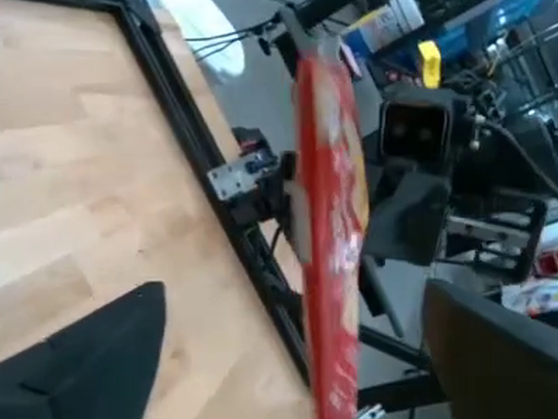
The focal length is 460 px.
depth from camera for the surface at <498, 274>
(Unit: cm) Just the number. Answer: 30.1
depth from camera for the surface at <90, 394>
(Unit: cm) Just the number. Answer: 6.6
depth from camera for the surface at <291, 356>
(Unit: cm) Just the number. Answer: 74.5
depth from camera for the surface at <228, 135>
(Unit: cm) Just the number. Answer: 83.8
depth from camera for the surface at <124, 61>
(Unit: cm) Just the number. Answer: 66.4
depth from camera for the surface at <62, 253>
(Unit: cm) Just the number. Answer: 45.0
